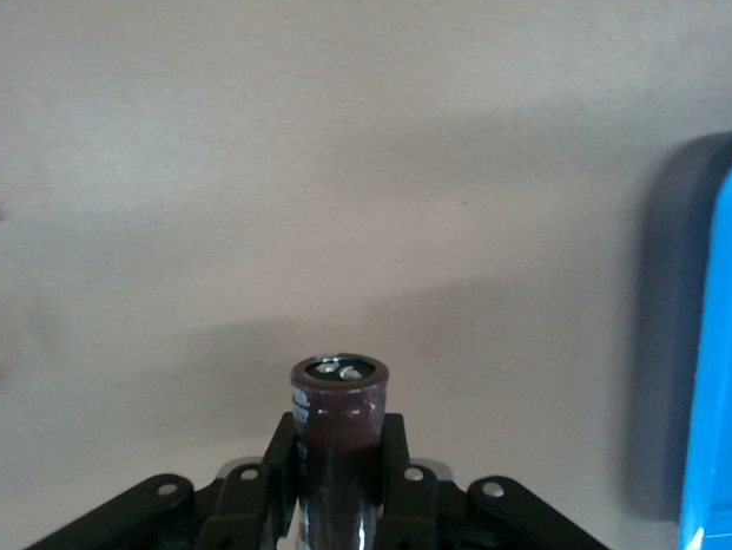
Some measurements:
So how far away from us is the surface at <466, 535> in this picture (cm)? Leave out the unit.
Answer:
10.5
Is it the case that the dark brown cylindrical capacitor at <340, 401> lies farther from the camera than the surface at <607, 246>?
Answer:
No
Camera-to-surface at <632, 367> range (cm)? Leave out the unit.
Answer:
24.4
